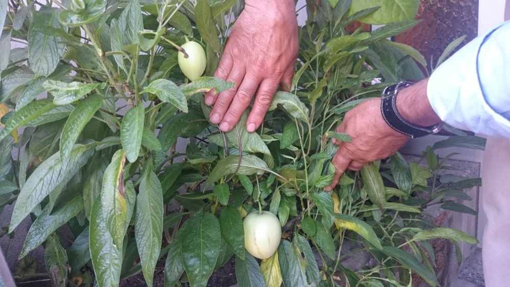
What would you say the width of the unripe fruit at x=261, y=234 is?
A: 5cm B: 3cm C: 10cm D: 2cm

A

From where the camera stands, is the green leaf at x=115, y=197 or the unripe fruit at x=261, y=234 closer?
A: the unripe fruit B: the green leaf

B

